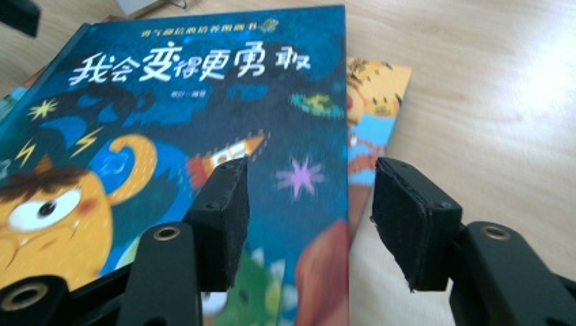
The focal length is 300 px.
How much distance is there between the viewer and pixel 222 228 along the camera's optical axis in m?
0.069

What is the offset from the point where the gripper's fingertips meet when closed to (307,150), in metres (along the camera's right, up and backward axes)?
(0.001, 0.013, -0.032)

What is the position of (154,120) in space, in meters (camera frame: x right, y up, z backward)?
(-0.077, 0.024, -0.170)

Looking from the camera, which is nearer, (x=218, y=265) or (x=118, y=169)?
(x=218, y=265)

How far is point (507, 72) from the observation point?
7.65 inches

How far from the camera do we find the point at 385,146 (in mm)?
151

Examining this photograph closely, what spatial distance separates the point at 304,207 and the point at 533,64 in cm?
19.0

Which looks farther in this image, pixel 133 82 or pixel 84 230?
pixel 133 82

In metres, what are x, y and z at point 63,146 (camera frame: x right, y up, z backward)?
(-0.128, 0.010, -0.168)

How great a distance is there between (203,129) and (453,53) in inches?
7.21

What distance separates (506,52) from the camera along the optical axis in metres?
0.205

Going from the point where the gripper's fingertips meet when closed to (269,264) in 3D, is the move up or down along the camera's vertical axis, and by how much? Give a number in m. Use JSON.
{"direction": "down", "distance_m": 0.033}

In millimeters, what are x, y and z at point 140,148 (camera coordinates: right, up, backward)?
(-79, 8, -158)

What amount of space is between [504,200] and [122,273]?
0.168 meters

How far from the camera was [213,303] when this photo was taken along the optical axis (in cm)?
11.0

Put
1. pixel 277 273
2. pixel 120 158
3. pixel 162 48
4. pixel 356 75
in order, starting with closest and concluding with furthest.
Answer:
pixel 277 273 → pixel 120 158 → pixel 356 75 → pixel 162 48

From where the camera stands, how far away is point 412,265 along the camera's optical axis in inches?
2.95

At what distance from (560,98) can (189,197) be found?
22.1 centimetres

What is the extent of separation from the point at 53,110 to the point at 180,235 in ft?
0.596

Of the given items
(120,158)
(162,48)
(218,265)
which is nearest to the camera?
(218,265)

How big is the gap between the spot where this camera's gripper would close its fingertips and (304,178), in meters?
0.023

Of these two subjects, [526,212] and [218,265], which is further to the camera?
[526,212]

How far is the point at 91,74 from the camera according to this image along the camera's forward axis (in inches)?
8.04

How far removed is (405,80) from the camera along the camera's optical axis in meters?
0.174

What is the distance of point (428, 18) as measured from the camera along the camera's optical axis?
0.238m

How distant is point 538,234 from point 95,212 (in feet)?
0.684

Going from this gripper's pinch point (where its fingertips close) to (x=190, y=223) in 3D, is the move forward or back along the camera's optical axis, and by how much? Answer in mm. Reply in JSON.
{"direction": "back", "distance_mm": 43}
